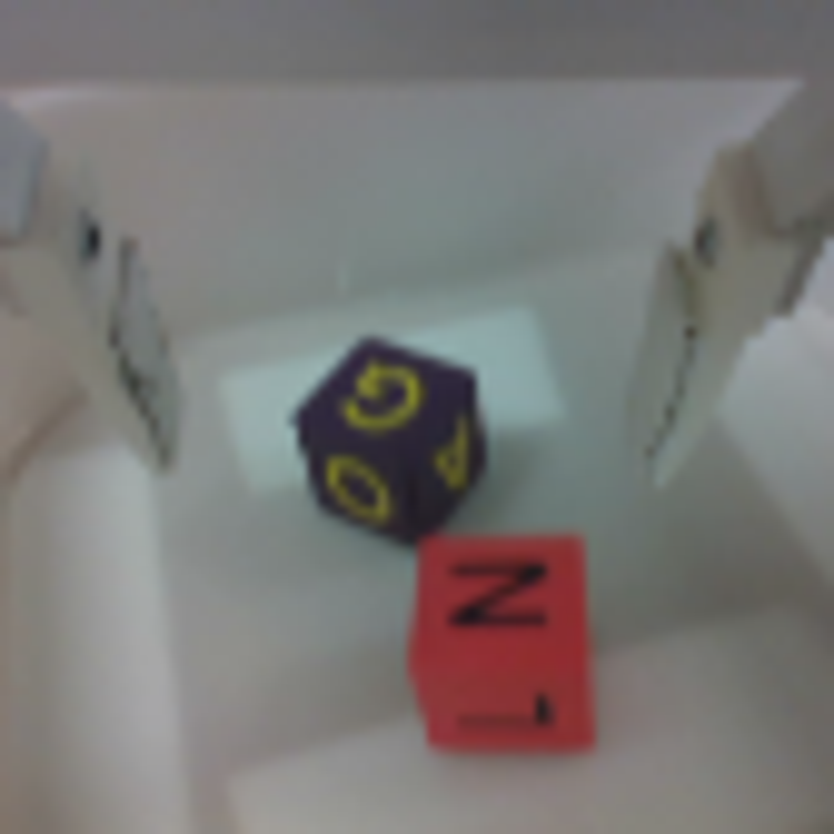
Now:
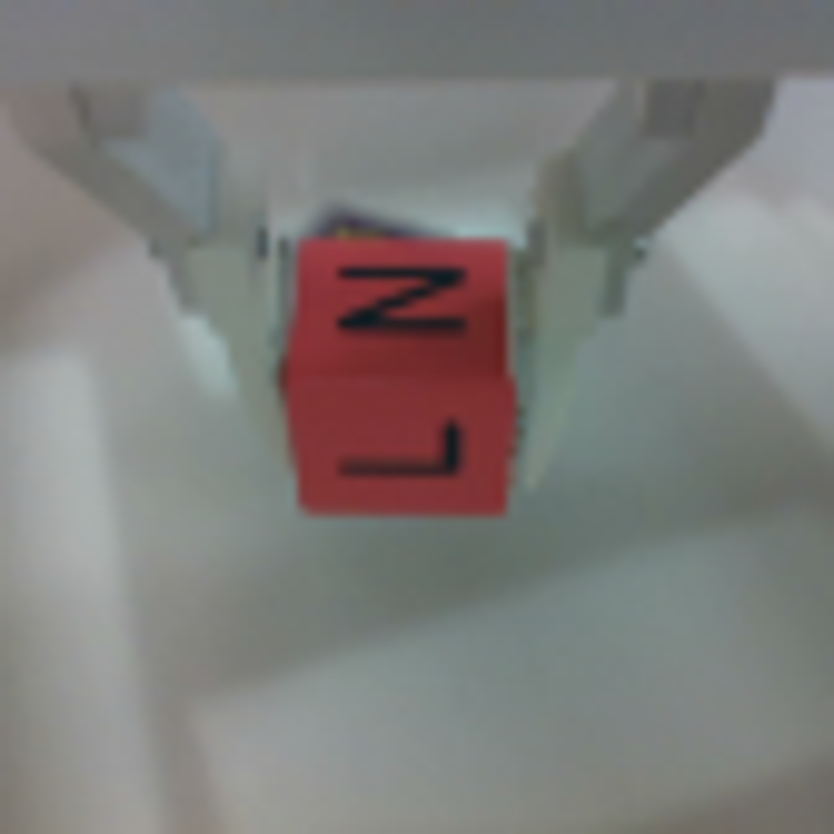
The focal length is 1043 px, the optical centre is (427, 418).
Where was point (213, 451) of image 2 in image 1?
[242, 520]
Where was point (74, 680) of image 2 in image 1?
[120, 737]
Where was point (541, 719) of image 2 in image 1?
[524, 784]
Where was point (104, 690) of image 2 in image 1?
[145, 747]
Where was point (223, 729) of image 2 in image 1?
[247, 786]
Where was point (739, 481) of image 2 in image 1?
[715, 558]
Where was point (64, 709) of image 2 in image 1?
[112, 765]
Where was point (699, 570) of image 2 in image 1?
[674, 645]
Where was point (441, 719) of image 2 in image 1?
[437, 782]
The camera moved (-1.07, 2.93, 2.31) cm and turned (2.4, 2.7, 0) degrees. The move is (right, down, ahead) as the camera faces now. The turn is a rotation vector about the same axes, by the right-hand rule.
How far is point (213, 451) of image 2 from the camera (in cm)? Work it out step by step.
Same point in image 1: (242, 520)
Lens distortion: small
With the camera's turn undone = (242, 520) rotated by (-2.4, -2.7, 0) degrees = (190, 566)
Disparity in y = 566 - 451 = 115 px
Pixels from centre = 566 - 418 = 148 px
Depth = (focal length * move down - pixels from centre * move ahead) / disparity = (1043 * 2.93 - 148 * 2.31) / 115 = (3055.99 - 341.88) / 115 = 2714.11 / 115 = 23.6 cm
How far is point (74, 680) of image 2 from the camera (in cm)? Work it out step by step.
Same point in image 1: (120, 737)
Lens distortion: small
With the camera's turn undone = (120, 737) rotated by (-2.4, -2.7, 0) degrees = (61, 791)
Disparity in y = 791 - 680 = 111 px
Pixels from centre = 791 - 418 = 373 px
Depth = (focal length * move down - pixels from centre * move ahead) / disparity = (1043 * 2.93 - 373 * 2.31) / 111 = (3055.99 - 861.63) / 111 = 2194.36 / 111 = 19.8 cm
